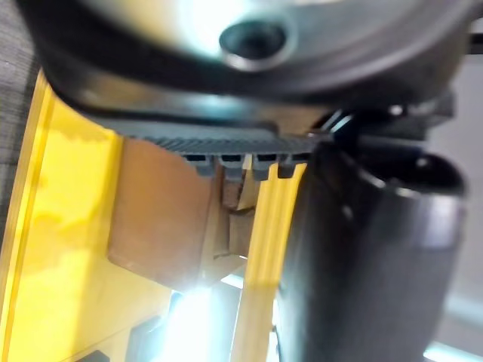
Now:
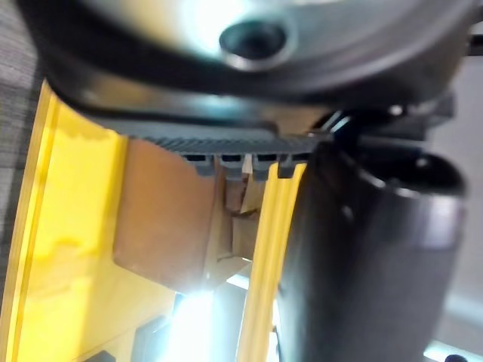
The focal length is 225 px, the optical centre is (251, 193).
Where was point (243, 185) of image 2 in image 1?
[240, 182]
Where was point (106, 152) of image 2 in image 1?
[101, 148]
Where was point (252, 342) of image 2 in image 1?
[246, 342]
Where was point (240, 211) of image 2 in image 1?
[237, 208]
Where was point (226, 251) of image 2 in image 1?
[222, 249]
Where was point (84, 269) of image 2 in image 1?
[77, 267]
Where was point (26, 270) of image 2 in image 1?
[18, 267]
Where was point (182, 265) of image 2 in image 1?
[177, 263]
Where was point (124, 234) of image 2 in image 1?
[120, 232]
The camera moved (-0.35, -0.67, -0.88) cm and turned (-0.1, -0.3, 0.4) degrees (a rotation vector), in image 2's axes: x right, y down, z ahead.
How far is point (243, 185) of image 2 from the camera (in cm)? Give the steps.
Match in image 1: (240, 182)
Lens distortion: small
Corrected for the turn = (240, 182) rotated by (0.1, 0.3, -0.4) degrees = (241, 182)
Disparity in y = 182 - 185 = -3 px, too small to triangulate
Depth by eye ≈ 50.9 cm
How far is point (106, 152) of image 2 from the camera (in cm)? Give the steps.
Match in image 1: (101, 148)
Lens distortion: small
Corrected for the turn = (101, 148) rotated by (0.1, 0.3, -0.4) degrees = (102, 149)
Disparity in x = 102 - 106 = -4 px, too small to triangulate
Depth by eye ≈ 55.5 cm
